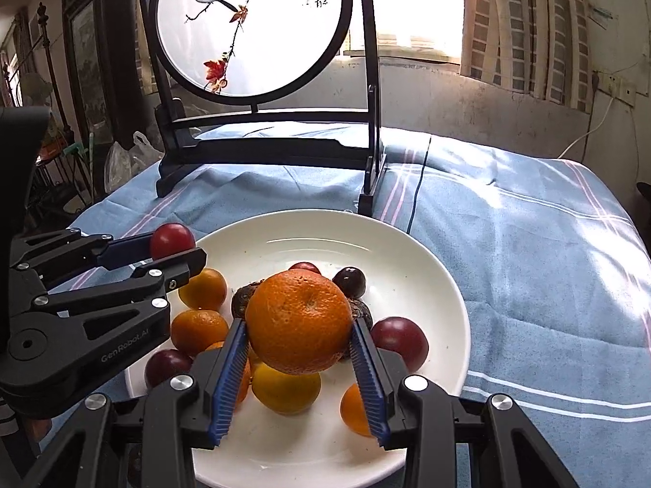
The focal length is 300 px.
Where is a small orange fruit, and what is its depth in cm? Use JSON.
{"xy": [299, 315], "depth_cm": 11.0}
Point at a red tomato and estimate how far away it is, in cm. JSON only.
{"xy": [172, 239], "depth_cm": 17.3}
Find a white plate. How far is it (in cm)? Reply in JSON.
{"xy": [272, 458], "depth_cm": 14.9}
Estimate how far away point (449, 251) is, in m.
0.28
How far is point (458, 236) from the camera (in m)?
0.30
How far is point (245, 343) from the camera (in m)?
0.11
